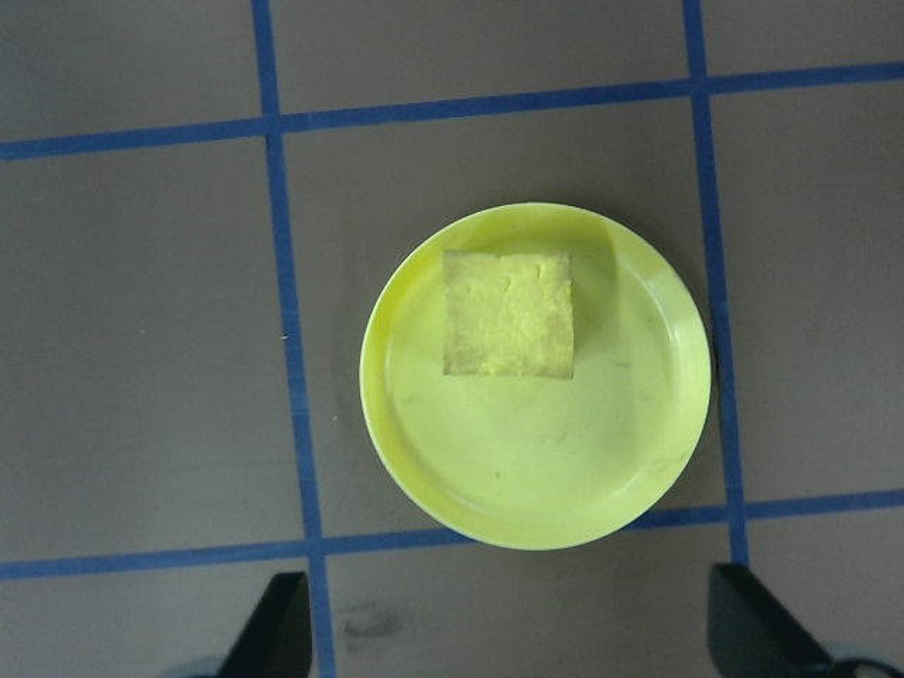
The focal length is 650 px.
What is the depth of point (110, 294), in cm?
36.4
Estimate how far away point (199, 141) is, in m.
0.360
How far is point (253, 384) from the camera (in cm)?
36.5
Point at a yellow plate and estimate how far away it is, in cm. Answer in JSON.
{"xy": [523, 462], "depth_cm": 36.2}
